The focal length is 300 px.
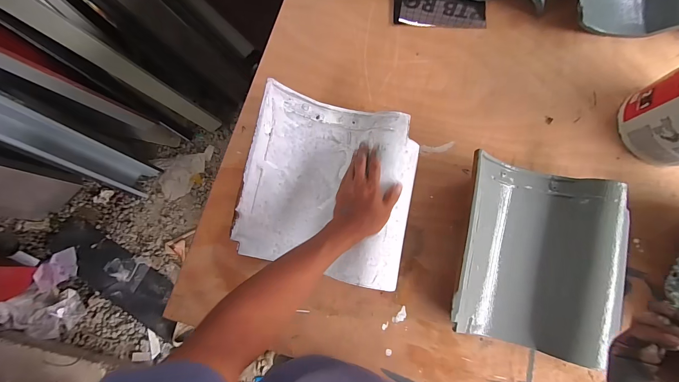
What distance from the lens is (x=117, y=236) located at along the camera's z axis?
1.351 m

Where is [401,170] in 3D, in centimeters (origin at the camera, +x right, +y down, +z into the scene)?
(11.3, -3.7, 54.6)

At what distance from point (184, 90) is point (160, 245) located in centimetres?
70.8

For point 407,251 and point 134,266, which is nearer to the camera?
point 407,251

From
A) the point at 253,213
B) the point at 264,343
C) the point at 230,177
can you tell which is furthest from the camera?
the point at 230,177

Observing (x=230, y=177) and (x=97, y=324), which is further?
(x=97, y=324)

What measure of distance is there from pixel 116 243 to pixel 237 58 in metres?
0.987

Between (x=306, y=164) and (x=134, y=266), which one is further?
(x=134, y=266)

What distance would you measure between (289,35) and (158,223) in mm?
1130

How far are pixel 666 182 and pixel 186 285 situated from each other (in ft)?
3.085

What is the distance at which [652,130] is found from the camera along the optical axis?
1.796 feet

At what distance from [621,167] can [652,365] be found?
452 millimetres

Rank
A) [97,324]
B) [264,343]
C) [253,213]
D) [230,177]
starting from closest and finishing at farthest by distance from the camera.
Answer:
[264,343]
[253,213]
[230,177]
[97,324]

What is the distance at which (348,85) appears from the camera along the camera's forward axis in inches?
25.30

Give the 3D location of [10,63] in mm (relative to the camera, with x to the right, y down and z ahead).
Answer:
(-1120, -434, 1026)

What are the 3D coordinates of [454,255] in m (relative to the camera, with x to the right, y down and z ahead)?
(0.216, 0.122, 0.567)

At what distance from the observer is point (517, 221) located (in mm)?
583

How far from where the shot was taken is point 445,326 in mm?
546

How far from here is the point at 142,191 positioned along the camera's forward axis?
136.6 cm

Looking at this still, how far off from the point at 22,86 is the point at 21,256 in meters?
0.699

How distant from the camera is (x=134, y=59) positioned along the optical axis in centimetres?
123.9

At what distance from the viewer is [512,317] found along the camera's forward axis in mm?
554

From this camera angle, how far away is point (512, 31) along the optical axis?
64.8 cm
